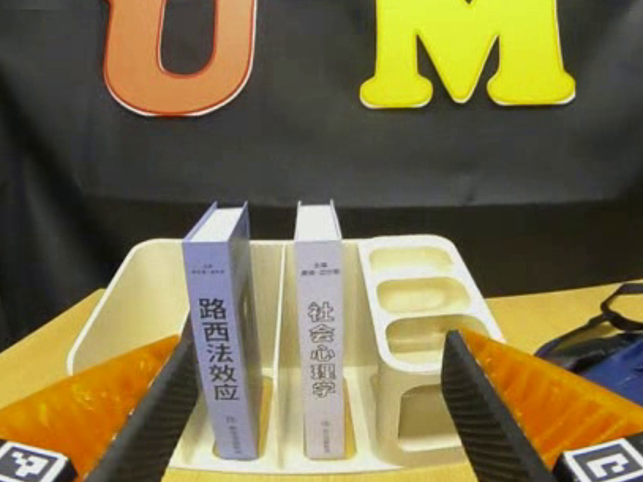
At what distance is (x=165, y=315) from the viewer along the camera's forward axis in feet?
1.733

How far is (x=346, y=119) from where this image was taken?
72.7 cm

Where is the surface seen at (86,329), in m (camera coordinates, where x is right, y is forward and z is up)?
(-0.186, 0.369, -0.090)

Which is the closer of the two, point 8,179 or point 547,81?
point 547,81

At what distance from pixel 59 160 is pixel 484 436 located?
84.1 cm

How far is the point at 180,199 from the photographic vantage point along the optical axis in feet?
2.527

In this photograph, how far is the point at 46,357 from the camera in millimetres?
523

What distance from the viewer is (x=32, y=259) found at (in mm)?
840

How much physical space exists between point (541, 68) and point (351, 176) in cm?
34.8

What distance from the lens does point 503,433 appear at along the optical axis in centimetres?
10.2

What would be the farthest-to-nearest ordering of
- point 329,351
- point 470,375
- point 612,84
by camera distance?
point 612,84
point 329,351
point 470,375

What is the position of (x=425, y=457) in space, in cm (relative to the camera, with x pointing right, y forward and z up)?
(8.2, 37.2, -20.7)

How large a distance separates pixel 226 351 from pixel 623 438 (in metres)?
0.292

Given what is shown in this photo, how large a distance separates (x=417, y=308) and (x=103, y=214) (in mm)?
576

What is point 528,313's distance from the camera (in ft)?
2.238

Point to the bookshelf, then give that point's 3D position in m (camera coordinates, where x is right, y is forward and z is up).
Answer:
(417, 297), at (0.087, 0.454, -0.062)

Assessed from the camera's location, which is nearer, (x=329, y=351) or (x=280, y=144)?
(x=329, y=351)

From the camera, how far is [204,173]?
0.759m
